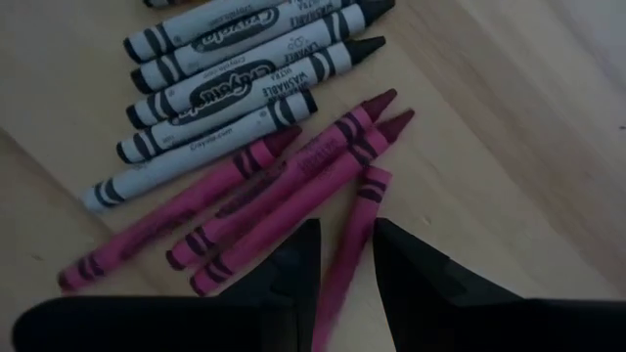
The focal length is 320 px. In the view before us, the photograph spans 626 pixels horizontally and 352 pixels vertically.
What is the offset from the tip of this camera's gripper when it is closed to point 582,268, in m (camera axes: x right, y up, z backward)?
(0.083, -0.013, -0.001)

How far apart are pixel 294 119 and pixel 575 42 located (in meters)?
0.097

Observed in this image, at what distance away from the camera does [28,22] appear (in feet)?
0.323

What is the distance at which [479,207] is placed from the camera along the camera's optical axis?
10.7 centimetres

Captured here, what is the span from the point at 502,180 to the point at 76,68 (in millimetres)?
144

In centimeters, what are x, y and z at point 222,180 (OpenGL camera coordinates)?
(-2.9, -0.1, -10.0)

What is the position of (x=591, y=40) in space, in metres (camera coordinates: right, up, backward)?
(0.092, 0.046, -0.105)

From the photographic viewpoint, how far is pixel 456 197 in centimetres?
10.7

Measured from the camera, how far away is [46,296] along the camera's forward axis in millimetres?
105

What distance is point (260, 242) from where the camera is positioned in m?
0.100

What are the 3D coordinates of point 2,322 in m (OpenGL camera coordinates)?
(-0.104, -0.048, -0.105)

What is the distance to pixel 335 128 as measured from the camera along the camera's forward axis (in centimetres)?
9.9

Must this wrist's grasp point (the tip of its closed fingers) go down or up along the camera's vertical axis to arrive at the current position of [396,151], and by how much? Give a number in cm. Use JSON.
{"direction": "up", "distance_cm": 2.7}

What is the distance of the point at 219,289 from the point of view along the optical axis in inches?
4.13

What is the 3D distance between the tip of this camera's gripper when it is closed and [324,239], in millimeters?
9

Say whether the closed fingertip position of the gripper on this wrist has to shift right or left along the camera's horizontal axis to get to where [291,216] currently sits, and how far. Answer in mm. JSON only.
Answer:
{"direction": "left", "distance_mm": 18}

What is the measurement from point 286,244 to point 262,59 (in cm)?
5.5

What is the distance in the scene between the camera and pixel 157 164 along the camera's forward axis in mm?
96

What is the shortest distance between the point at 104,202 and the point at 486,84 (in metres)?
0.131

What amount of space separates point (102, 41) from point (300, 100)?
0.066 m

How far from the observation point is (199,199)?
0.100m
